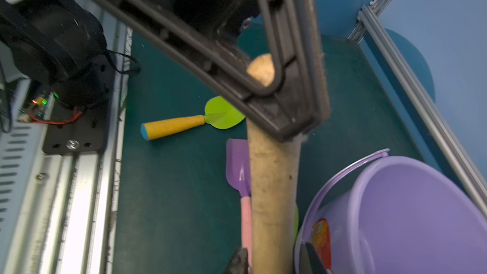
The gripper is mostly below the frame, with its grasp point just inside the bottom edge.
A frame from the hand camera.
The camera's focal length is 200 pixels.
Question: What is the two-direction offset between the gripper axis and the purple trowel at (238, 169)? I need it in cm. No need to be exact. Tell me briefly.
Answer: It's 5 cm left and 10 cm down.

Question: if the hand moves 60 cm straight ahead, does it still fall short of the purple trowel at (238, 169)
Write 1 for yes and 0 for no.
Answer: 0

